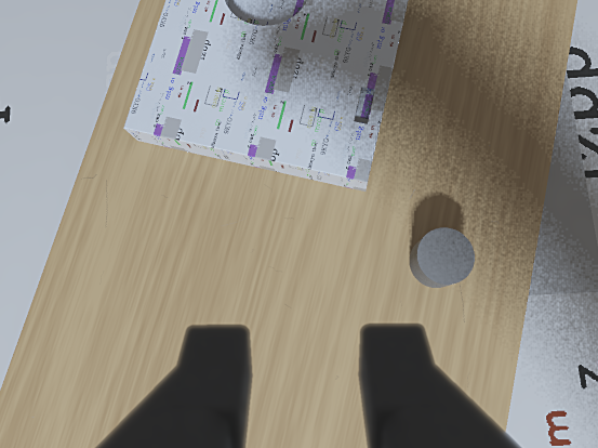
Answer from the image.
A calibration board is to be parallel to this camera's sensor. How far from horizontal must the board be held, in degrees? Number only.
10
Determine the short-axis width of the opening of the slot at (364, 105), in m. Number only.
0.008
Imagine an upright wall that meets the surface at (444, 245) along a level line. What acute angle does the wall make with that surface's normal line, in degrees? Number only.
0
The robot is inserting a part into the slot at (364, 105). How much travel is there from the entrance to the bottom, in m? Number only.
0.009
